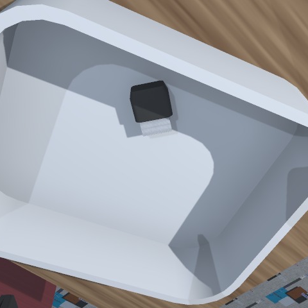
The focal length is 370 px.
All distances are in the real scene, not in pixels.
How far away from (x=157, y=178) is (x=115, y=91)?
3.39 inches

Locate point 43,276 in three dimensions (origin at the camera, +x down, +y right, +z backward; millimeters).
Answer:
(129, -116, -389)

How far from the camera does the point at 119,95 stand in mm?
274

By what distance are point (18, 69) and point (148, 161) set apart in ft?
0.400

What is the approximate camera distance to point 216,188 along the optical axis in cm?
32.5

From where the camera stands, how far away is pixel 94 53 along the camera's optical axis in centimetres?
25.6

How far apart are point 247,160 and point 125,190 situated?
107 millimetres

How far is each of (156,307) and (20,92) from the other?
0.286 meters

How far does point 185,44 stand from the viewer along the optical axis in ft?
0.759

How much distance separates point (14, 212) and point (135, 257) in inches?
4.44

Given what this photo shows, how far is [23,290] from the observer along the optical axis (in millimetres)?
741

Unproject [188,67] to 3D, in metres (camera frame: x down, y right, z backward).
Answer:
(-0.048, 0.019, -0.203)

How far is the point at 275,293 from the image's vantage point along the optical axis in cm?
172.1

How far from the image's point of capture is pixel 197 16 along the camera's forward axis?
24.7 cm

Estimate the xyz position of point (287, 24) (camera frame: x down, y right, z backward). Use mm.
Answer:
(-87, 90, -251)

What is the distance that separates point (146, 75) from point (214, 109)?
0.192 feet

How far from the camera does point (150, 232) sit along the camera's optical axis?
1.156 feet

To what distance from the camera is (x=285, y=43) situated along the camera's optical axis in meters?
0.258
